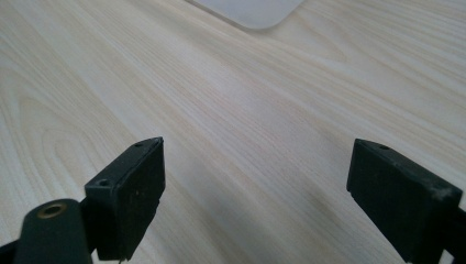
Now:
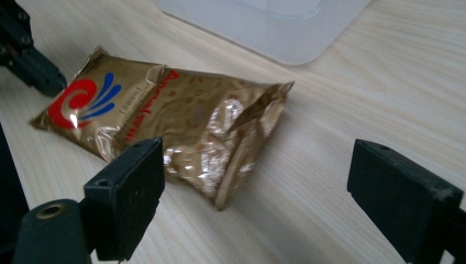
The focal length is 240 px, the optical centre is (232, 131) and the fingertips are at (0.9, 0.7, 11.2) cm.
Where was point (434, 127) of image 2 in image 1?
[390, 98]
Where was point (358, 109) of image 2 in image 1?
[319, 78]
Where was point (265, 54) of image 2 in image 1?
[225, 15]
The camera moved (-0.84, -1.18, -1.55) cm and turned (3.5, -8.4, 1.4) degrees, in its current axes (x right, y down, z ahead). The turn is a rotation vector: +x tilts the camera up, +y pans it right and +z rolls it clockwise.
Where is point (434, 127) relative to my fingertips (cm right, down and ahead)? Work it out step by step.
Same point in image 1: (390, 98)
Lens distortion: small
Corrected for the turn = (390, 98) rotated by (-3.5, 8.4, -1.4) degrees = (444, 105)
Parallax in y = 105 - 127 = -22 px
Pixels from centre = 105 - 131 = -26 px
Depth = (focal length * move down - pixels from centre * move ahead) / parallax = (240 * (-1.18) - (-26) * (-1.55)) / (-22) = (-283.2 - 40.3) / (-22) = -323.5 / (-22) = 14.7 cm
Right of the camera = (x - centre x) * depth / focal length = (434 - 232) * 14.7 / 240 = 12.4 cm
Down from the camera = (y - centre y) * depth / focal length = (127 - 131) * 14.7 / 240 = -0.2 cm
Offset = (right, down, depth) - fingertips = (12.4, -0.2, 14.7) - (0.9, 0.7, 11.2) = (11.5, -0.9, 3.5) cm
Is that point where the fingertips would close? no
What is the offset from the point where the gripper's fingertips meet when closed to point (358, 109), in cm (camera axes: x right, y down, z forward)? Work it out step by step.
Same point in image 1: (319, 78)
Lens distortion: small
Corrected for the turn = (319, 78) rotated by (-3.5, 8.4, -1.4) degrees = (359, 88)
Parallax in y = 88 - 109 = -21 px
Pixels from centre = 88 - 131 = -43 px
Depth = (focal length * move down - pixels from centre * move ahead) / parallax = (240 * (-1.18) - (-43) * (-1.55)) / (-21) = (-283.2 - 66.65) / (-21) = -349.85 / (-21) = 16.7 cm
Right of the camera = (x - centre x) * depth / focal length = (358 - 232) * 16.7 / 240 = 8.8 cm
Down from the camera = (y - centre y) * depth / focal length = (109 - 131) * 16.7 / 240 = -1.5 cm
Offset = (right, down, depth) - fingertips = (8.8, -1.5, 16.7) - (0.9, 0.7, 11.2) = (7.9, -2.2, 5.5) cm
Is that point where the fingertips would close? no
